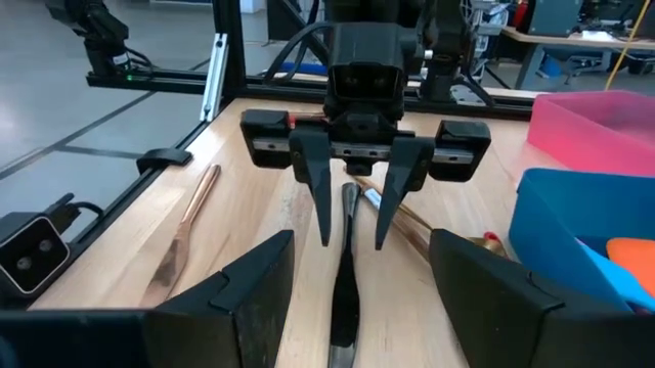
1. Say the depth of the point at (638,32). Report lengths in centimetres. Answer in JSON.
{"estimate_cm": 183.9}
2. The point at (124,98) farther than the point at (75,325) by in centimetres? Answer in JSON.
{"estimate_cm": 273.7}
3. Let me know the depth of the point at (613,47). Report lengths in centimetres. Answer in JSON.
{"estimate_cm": 172.5}
